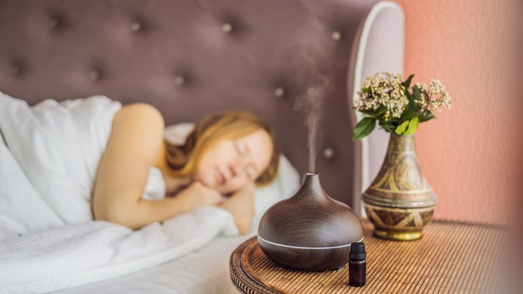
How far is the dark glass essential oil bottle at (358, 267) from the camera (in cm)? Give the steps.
Opposite edges: (357, 241), (357, 287)
Physical size ≈ 6.6 cm
Size in pixels = 287 - 241 = 46 px
Focal length ≈ 440 px
Depth = focal length × physical size / size in pixels = 440 × 6.6 / 46 = 63.1 cm
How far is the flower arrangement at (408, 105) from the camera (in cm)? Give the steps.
Opposite edges: (353, 108), (451, 98)
Physical size ≈ 19.4 cm
Size in pixels = √((451 - 353)² + (108 - 98)²) = 99 px
Depth = focal length × physical size / size in pixels = 440 × 19.4 / 99 = 86.2 cm
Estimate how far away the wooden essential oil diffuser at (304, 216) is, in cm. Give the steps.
Opposite edges: (279, 201), (343, 267)
Physical size ≈ 14.3 cm
Size in pixels = √((343 - 279)² + (267 - 201)²) = 92 px
Depth = focal length × physical size / size in pixels = 440 × 14.3 / 92 = 68.4 cm
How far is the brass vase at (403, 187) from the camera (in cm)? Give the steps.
Opposite edges: (398, 134), (398, 240)
Physical size ≈ 21.1 cm
Size in pixels = 240 - 134 = 106 px
Depth = focal length × physical size / size in pixels = 440 × 21.1 / 106 = 87.6 cm
